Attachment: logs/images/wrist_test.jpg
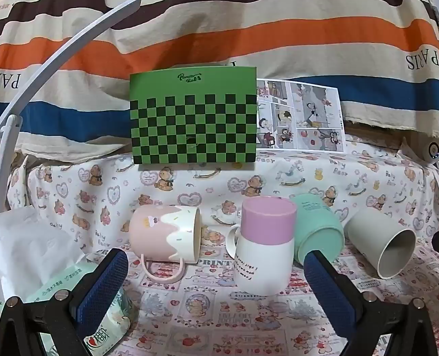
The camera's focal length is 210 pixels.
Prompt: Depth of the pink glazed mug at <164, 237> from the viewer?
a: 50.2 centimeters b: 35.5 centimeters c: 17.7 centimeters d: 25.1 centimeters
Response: d

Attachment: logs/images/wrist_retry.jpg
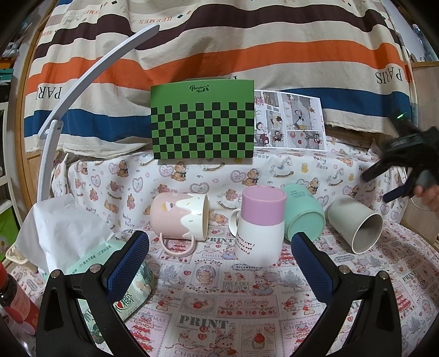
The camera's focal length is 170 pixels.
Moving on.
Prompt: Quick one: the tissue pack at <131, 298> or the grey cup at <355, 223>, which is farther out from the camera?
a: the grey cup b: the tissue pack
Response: a

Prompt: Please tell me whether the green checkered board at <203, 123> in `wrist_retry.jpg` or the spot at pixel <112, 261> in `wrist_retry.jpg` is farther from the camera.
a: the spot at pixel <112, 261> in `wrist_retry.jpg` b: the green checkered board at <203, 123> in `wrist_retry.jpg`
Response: b

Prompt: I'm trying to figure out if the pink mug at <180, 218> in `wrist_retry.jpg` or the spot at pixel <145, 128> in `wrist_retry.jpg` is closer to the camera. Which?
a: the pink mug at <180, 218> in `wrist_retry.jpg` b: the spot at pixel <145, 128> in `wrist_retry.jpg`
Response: a

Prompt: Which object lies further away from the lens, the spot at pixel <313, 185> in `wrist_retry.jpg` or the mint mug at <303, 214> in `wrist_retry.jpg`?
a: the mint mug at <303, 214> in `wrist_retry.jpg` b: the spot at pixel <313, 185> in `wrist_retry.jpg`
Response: b

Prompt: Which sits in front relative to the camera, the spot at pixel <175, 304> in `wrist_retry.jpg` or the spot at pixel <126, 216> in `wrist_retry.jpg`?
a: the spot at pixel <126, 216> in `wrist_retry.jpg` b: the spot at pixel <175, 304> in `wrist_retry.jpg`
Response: b

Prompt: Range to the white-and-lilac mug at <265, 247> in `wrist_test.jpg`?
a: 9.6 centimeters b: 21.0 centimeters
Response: b

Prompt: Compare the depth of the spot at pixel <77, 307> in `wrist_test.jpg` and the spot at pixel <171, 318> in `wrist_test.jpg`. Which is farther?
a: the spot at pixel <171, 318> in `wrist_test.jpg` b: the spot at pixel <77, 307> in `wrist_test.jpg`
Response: a

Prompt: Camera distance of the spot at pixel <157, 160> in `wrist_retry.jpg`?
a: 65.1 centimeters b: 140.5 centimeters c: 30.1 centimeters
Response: c

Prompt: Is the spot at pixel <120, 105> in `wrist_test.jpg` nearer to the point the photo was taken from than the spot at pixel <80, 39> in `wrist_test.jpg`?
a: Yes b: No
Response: b

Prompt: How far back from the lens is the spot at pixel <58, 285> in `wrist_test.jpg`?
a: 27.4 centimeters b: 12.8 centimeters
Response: b

